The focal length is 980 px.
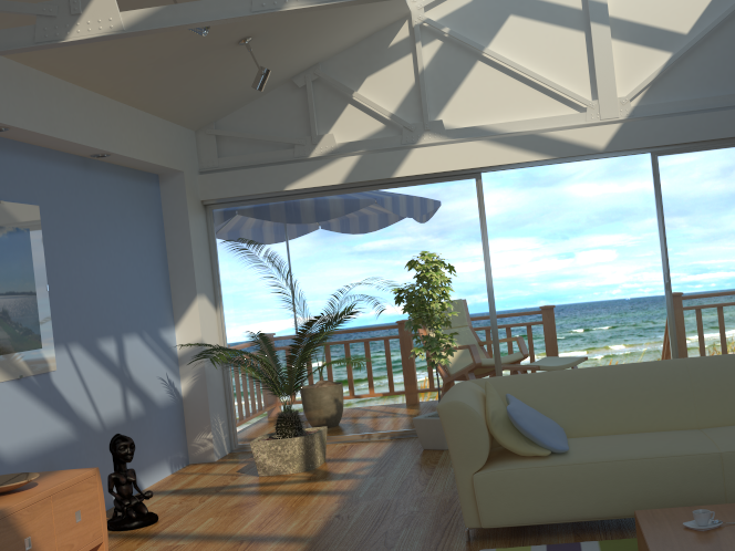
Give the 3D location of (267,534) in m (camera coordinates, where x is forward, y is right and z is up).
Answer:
(4.99, -0.51, -1.32)

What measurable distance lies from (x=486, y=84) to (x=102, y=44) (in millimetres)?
3086

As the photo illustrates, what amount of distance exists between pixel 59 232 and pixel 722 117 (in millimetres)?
4653

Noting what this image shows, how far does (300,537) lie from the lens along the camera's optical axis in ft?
16.0

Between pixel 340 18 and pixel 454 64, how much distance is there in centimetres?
106

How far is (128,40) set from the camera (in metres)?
5.60

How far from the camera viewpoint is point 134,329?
267 inches

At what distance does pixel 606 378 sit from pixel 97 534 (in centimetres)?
262

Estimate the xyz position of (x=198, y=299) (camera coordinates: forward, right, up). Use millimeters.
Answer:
(7489, -1272, -180)

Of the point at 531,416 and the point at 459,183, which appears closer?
the point at 531,416

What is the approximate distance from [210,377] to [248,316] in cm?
59

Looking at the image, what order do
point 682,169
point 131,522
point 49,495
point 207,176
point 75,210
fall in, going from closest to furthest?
1. point 49,495
2. point 131,522
3. point 75,210
4. point 682,169
5. point 207,176

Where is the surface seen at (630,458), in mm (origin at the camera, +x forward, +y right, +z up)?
(4243, 1152, -803)

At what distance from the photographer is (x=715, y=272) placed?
7.15 meters

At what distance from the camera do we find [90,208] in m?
6.31

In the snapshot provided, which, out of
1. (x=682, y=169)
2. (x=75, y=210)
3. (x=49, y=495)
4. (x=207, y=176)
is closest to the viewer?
(x=49, y=495)

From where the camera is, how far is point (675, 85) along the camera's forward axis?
7.22 meters

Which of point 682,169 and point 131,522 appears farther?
point 682,169

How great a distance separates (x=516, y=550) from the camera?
416 centimetres

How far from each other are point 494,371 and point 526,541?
10.6ft

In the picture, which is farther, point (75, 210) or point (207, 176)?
point (207, 176)

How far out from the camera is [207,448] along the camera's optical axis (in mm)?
7463

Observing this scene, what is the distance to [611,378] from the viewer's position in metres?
4.95
